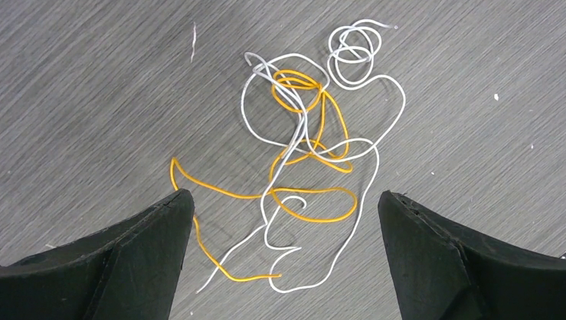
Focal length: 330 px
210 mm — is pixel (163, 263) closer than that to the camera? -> Yes
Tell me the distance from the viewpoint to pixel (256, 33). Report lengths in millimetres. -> 228 mm
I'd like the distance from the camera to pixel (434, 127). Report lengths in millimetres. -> 264 mm
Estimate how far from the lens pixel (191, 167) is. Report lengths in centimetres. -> 25.1 cm
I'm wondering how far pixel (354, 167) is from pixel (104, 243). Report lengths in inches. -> 8.2 in
